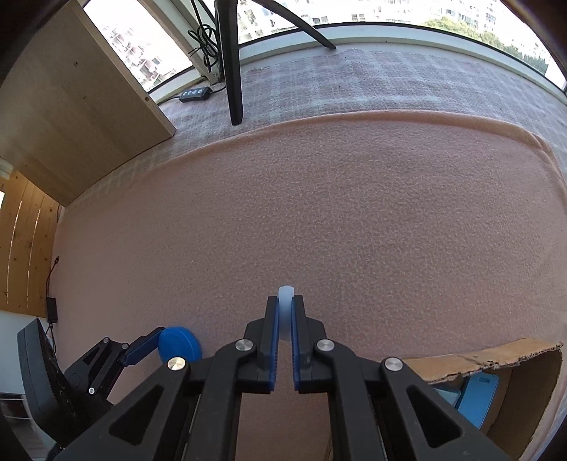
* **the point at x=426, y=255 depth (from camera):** 13.4 cm.
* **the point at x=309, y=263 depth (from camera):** 15.9 cm.
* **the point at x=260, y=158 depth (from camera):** 19.3 cm.
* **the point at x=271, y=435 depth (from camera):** 13.6 cm.
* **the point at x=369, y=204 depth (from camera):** 15.4 cm.
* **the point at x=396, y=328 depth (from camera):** 13.1 cm.
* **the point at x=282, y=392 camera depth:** 14.3 cm.
